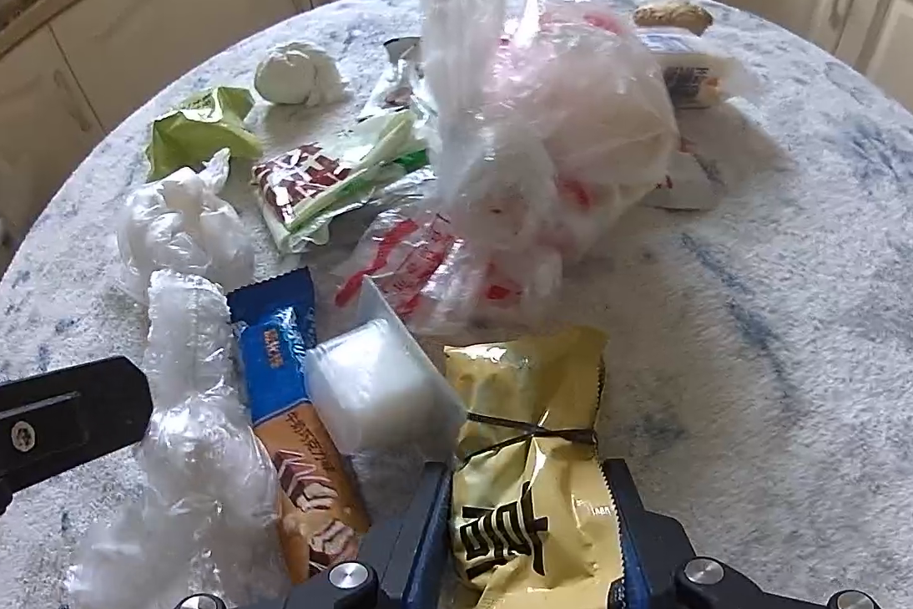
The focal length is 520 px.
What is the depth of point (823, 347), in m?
0.144
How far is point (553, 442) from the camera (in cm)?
10.6
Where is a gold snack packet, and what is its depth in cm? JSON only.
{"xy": [533, 527], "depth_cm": 9.4}
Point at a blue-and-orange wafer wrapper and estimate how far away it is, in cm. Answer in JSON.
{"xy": [320, 509], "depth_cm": 10.8}
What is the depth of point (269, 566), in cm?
10.2
